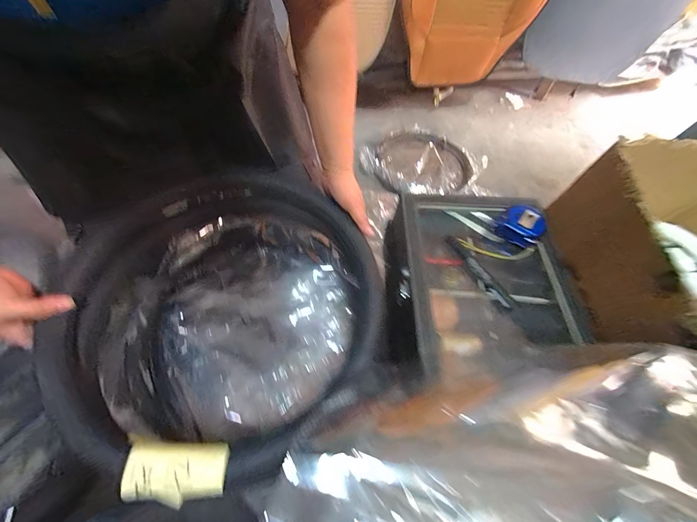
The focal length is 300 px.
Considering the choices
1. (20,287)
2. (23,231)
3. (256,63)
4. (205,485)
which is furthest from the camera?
(23,231)

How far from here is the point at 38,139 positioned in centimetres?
41.1

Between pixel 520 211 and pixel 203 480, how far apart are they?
1.766ft

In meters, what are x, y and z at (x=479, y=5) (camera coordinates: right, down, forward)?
(0.494, -0.961, 1.116)

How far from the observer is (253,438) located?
481 millimetres

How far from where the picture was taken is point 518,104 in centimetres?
146.2

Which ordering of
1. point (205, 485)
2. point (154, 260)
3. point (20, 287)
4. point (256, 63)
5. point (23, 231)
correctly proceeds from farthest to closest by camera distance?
1. point (23, 231)
2. point (154, 260)
3. point (256, 63)
4. point (20, 287)
5. point (205, 485)

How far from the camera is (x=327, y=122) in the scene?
0.411 meters

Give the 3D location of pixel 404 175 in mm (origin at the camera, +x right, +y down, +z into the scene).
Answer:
(220, -335, 1163)

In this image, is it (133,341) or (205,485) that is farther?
(133,341)

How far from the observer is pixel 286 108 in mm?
521

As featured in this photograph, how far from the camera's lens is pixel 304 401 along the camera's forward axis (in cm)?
52.7

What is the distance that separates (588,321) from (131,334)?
667 millimetres

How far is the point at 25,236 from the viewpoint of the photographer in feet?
2.090

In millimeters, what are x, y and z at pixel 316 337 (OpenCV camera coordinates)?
(-60, 144, 559)

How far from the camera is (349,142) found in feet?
1.374

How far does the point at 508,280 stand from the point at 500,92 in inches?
56.78

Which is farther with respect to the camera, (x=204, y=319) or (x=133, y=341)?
(x=204, y=319)

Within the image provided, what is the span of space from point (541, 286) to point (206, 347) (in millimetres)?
560

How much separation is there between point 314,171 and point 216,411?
1.508 ft

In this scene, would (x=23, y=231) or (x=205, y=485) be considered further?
(x=23, y=231)

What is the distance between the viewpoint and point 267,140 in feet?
1.692

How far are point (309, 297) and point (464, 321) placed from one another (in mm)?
279
